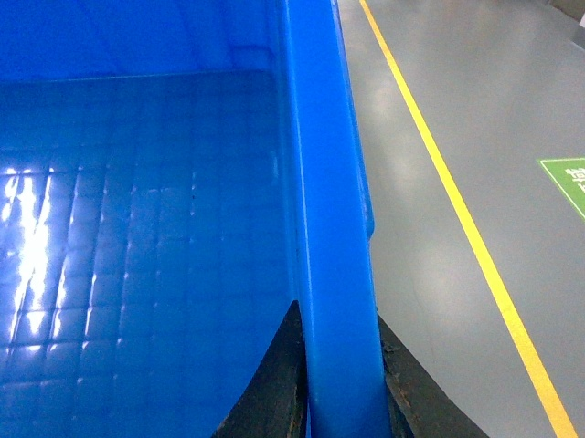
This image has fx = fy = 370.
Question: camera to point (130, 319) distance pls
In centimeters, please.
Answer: 23.1 centimeters.

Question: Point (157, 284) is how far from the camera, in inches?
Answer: 9.4 inches.

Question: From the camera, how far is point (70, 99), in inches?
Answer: 11.6 inches.

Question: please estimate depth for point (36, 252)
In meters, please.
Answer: 0.249 meters.

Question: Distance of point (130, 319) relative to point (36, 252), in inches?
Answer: 3.4 inches.

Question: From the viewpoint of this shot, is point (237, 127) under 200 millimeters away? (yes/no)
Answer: No.

